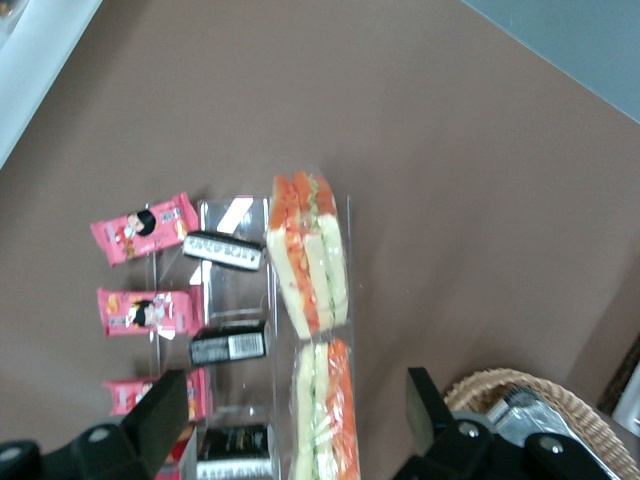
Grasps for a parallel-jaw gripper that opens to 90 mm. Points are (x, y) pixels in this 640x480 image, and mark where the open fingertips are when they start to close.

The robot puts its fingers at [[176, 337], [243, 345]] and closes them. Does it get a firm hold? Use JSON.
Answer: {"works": false, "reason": "finger_hits_object"}

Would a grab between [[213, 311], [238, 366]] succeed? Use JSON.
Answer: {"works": true}

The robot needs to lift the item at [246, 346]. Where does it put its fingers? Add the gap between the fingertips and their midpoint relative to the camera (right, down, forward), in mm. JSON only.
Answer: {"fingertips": [[230, 313], [236, 363]], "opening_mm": 54, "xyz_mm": [-95, 103, 403]}

